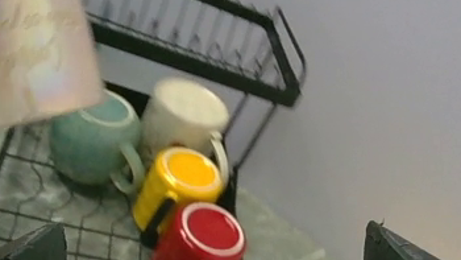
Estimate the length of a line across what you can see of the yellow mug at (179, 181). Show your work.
Real size ≈ 11.2 cm
Edge pixels: (133, 215), (209, 161)
Size in pixels = √((209 - 133)² + (215 - 161)²) = 93 px
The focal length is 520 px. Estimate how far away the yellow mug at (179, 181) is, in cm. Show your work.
Depth = focal length · real size / size in pixels = 520 · 11.2 / 93 = 62.6 cm
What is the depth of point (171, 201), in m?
0.568
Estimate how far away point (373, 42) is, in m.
0.648
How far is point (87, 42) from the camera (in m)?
0.282
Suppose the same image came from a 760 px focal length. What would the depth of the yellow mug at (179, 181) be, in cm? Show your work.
Depth = focal length · real size / size in pixels = 760 · 11.2 / 93 = 91.5 cm
